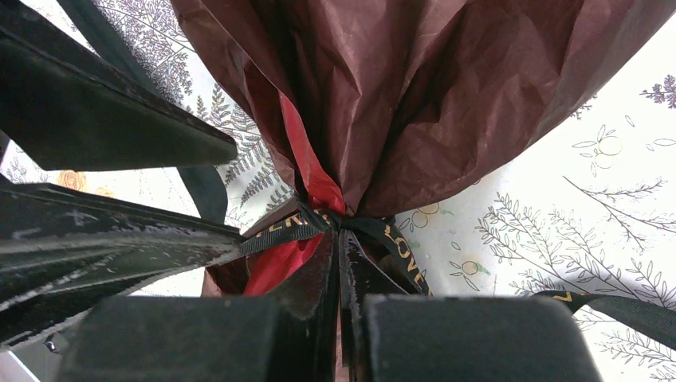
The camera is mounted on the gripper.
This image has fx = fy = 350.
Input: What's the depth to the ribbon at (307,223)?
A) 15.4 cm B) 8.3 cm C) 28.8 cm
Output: A) 15.4 cm
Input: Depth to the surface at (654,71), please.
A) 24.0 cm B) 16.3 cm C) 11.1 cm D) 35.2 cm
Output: B) 16.3 cm
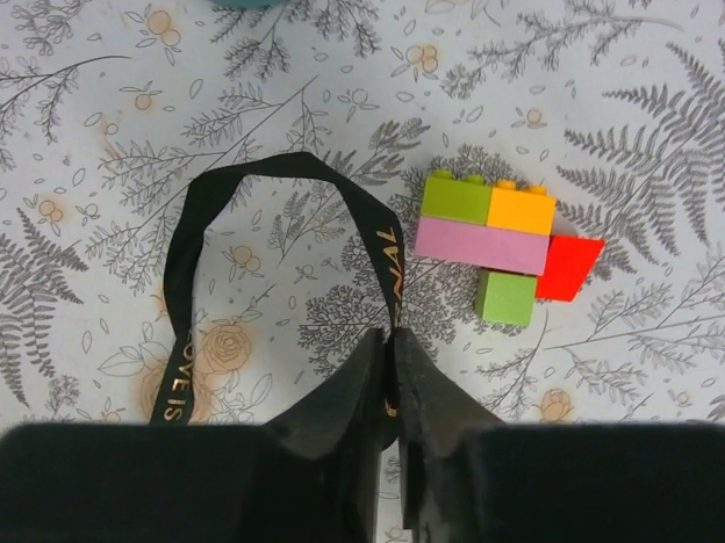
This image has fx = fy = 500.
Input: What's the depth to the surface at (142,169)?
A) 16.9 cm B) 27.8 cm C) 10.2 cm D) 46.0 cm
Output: B) 27.8 cm
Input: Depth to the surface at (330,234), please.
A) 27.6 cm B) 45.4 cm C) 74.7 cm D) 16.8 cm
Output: A) 27.6 cm
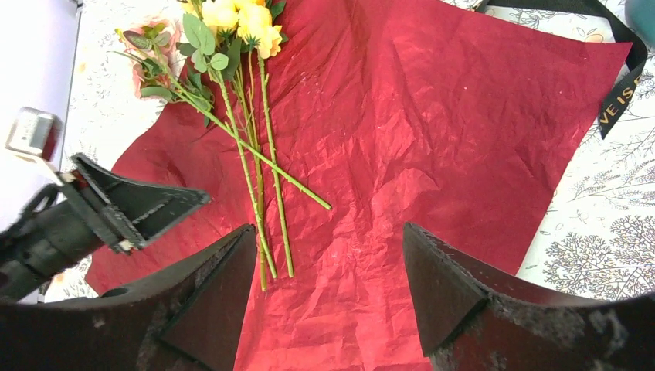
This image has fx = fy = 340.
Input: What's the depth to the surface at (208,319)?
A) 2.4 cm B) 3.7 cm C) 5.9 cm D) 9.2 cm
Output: D) 9.2 cm
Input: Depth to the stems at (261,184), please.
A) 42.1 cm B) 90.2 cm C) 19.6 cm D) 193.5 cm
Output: A) 42.1 cm
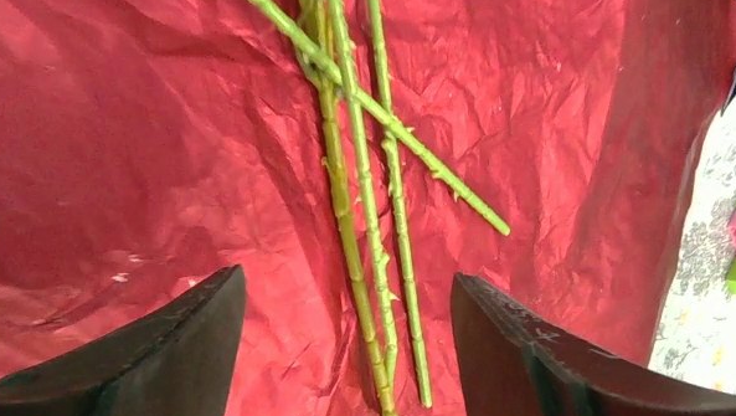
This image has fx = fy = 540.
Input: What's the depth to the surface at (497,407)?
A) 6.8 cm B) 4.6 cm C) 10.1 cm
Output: C) 10.1 cm
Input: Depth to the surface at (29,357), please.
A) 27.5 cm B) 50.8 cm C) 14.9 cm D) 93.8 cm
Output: C) 14.9 cm
